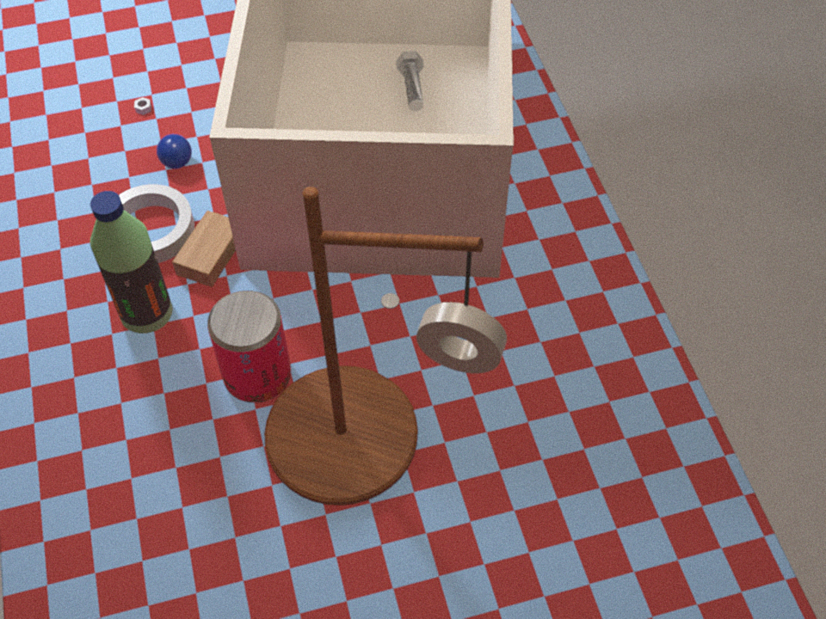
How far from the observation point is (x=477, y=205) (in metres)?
1.123

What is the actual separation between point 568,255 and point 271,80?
1.415ft

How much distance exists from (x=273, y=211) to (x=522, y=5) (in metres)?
1.673

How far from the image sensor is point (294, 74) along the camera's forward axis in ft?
4.640

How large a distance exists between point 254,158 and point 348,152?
0.097 m

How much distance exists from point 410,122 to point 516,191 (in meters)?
0.172

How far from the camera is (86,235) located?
126.5cm

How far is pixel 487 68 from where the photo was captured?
1.419 meters

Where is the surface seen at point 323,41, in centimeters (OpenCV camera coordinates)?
(-12.2, -36.5, 144.8)

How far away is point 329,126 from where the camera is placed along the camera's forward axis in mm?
1359

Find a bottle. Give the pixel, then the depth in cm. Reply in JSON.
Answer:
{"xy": [129, 266], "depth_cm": 108.6}

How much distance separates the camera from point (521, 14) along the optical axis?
261.0 cm

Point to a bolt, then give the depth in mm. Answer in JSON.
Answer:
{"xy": [410, 75], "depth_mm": 1378}

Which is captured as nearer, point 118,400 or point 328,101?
point 118,400

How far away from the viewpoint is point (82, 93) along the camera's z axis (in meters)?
1.400

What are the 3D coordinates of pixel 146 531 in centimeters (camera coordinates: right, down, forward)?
(-26.3, 22.0, 105.2)

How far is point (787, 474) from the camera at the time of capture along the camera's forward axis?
1.906 metres

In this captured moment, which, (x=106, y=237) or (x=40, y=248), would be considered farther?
(x=40, y=248)

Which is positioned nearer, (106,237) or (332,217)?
(106,237)
